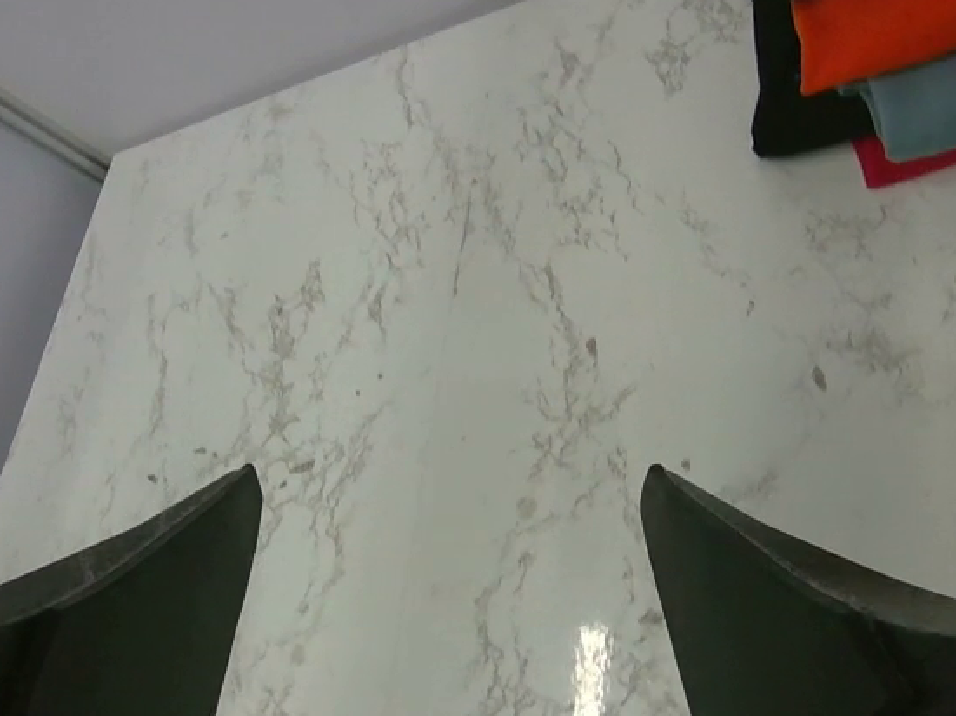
Prompt: Forward gap along the gripper's pointing direction between gripper tips and the teal cloth located at x=953, y=103?
Response: about 20.1 cm

Prompt: does the gripper need to shift left to line up with the teal cloth located at x=953, y=103
Response: no

